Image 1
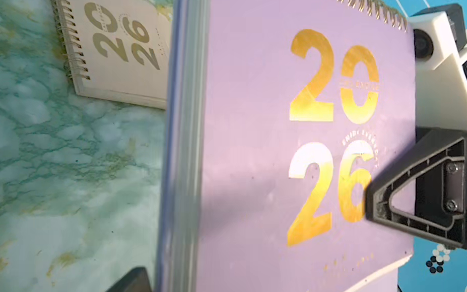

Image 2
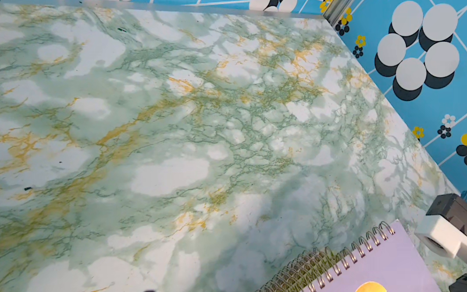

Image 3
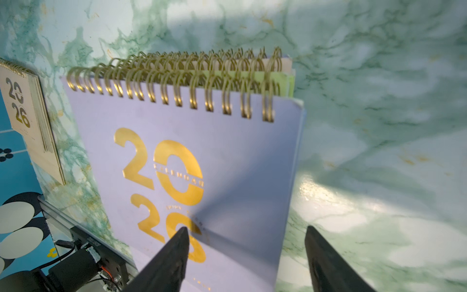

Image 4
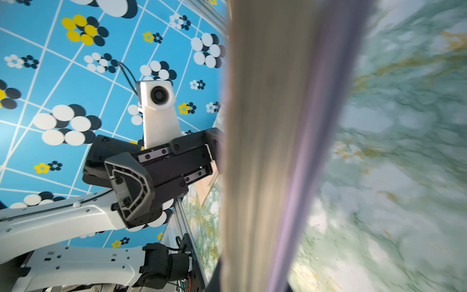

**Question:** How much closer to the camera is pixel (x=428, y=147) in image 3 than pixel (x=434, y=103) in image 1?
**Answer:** 112 mm

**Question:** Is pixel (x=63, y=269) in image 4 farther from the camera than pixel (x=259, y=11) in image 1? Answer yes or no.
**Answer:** yes

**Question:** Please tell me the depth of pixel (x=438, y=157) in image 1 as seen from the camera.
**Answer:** around 183 mm

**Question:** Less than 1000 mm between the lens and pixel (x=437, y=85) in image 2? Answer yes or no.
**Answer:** yes

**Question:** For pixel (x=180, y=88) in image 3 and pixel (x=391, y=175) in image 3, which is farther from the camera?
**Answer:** pixel (x=391, y=175) in image 3

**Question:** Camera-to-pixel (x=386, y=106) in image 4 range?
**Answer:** around 236 mm

